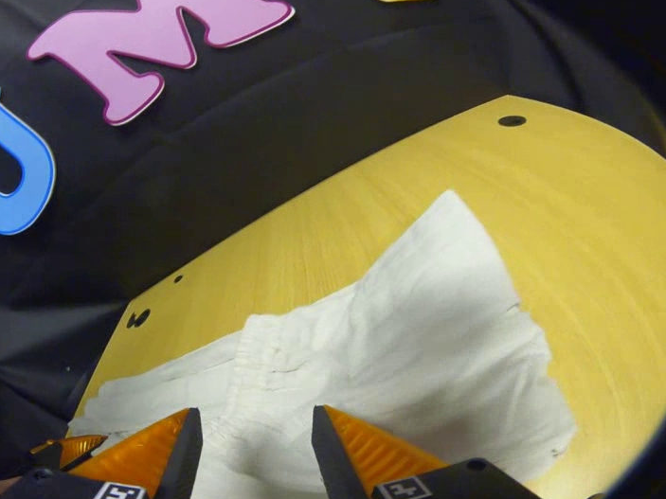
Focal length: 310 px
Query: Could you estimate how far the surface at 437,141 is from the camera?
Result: 52.2 centimeters.
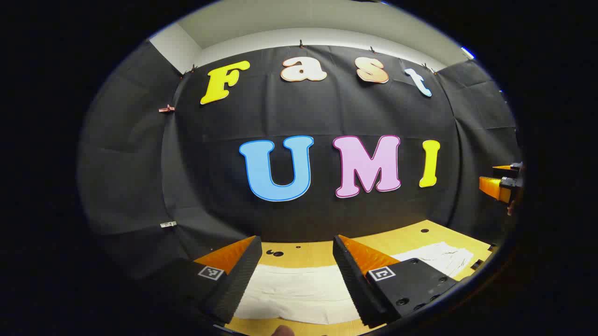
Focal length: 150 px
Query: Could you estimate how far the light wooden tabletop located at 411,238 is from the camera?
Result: 60.1 centimeters.
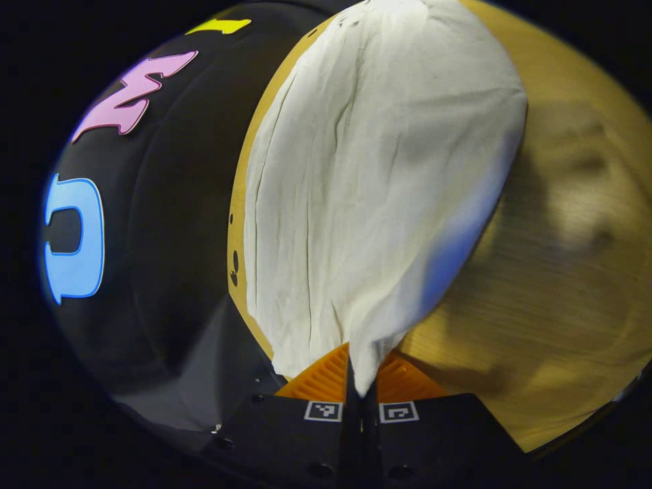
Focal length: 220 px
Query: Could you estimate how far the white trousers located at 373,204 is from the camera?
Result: 13.0 centimeters.
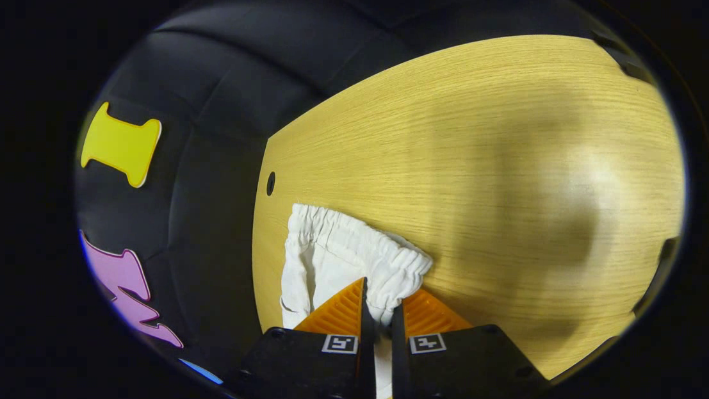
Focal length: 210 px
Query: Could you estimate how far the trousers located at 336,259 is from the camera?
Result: 17.8 centimeters.
